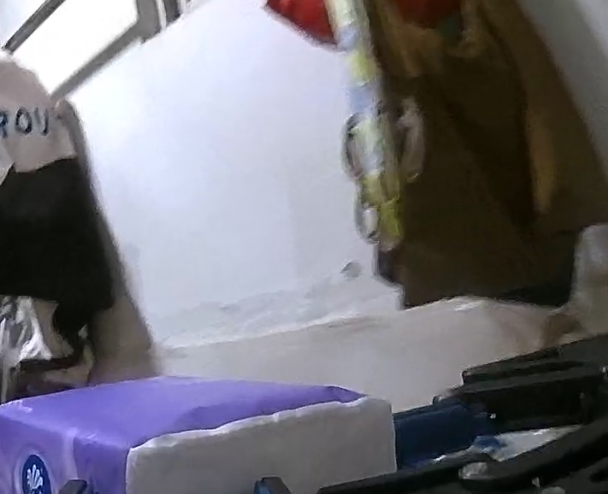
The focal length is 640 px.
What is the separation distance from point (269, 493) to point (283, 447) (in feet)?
0.07

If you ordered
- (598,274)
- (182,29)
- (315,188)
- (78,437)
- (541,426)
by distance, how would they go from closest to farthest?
(78,437), (541,426), (598,274), (315,188), (182,29)

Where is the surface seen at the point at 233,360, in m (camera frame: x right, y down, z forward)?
(-0.137, 0.223, 1.240)

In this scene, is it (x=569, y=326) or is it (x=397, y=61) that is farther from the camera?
(x=569, y=326)

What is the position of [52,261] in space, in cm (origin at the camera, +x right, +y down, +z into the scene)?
(-56.1, 2.5, 135.8)

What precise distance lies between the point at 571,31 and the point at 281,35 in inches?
20.99

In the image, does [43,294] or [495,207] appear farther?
[43,294]

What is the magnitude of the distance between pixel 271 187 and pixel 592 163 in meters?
0.61

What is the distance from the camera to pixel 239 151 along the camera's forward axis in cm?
121.1

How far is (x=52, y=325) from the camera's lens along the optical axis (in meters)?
1.42

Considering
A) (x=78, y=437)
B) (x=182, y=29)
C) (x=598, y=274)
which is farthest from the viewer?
(x=182, y=29)

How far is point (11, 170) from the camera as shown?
1.35m

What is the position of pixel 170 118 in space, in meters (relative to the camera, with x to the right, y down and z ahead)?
(-0.277, -0.281, 1.336)

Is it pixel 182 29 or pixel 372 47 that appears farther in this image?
pixel 182 29

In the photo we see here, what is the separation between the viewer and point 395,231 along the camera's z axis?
68.1 centimetres

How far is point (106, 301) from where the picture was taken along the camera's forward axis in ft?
4.79

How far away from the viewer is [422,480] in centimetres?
15.8

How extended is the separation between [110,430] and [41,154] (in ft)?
4.85

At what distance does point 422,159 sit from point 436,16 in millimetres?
243

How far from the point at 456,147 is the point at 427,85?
0.265 ft

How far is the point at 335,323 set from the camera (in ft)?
3.53

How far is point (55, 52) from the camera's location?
5.344ft

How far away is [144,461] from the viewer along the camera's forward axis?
138 mm
